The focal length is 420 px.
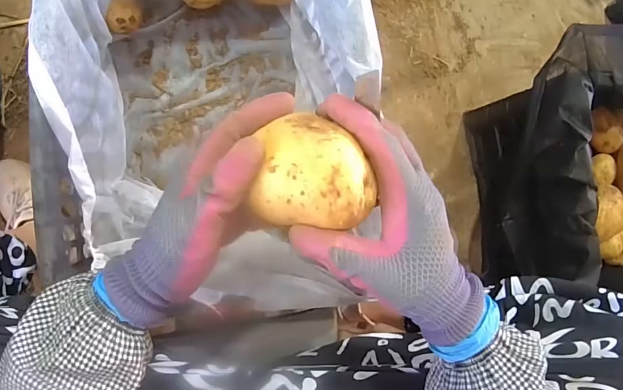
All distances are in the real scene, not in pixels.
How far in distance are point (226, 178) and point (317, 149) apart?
0.054 metres

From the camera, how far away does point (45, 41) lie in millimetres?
335

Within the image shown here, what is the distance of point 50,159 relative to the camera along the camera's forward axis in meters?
0.348

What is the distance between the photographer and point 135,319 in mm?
247

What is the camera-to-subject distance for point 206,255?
24.2 centimetres

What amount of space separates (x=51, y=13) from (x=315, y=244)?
0.352 metres

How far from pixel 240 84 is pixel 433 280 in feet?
1.559

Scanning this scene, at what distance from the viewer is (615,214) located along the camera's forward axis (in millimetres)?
510

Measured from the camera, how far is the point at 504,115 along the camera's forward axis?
24.93 inches

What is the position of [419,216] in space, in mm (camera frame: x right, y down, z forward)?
(67, 12, 254)

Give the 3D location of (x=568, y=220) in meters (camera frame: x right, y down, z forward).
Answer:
(0.330, 0.022, 0.459)

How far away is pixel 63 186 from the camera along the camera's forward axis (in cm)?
37.2

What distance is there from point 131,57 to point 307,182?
0.507 m

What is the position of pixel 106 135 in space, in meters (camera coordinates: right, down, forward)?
(-0.265, -0.084, 0.498)

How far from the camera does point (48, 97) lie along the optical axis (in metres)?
0.342

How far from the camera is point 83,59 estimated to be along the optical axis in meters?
0.398
